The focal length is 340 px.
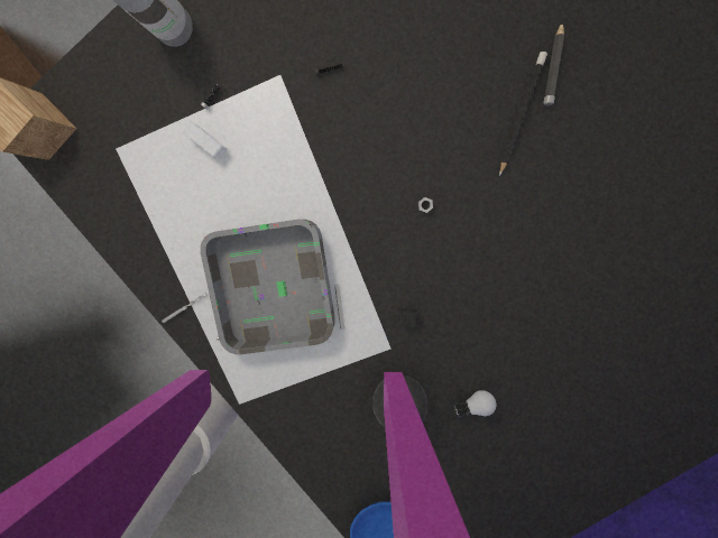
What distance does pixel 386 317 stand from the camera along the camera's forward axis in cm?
43.6

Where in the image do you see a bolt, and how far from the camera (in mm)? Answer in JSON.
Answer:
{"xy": [327, 68], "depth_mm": 386}

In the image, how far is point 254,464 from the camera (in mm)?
1482

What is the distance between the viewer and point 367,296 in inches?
16.97

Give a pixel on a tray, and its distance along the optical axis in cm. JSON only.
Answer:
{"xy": [268, 286], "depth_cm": 42.9}

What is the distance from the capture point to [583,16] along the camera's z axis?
0.376 metres

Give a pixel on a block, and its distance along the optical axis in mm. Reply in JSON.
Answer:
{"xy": [204, 140], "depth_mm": 389}

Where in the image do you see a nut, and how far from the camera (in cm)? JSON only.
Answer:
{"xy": [430, 206], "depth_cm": 40.4}

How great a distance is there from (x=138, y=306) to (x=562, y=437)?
1493 mm

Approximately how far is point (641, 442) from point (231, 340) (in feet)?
1.819

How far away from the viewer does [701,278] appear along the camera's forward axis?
41.7 centimetres

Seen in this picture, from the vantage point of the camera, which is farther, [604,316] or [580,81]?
[604,316]

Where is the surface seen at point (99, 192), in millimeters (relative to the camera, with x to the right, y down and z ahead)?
(-321, -95, 421)

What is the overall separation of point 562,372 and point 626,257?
0.536 ft

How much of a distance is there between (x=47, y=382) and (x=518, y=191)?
6.316 ft

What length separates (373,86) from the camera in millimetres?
393

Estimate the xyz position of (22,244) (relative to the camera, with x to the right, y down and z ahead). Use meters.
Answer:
(-1.337, -0.096, 1.356)

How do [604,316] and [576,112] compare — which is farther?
[604,316]

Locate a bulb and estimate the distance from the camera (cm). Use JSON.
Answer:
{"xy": [477, 405], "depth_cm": 42.4}

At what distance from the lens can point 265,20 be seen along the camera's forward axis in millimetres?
385

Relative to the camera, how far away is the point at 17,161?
1305mm
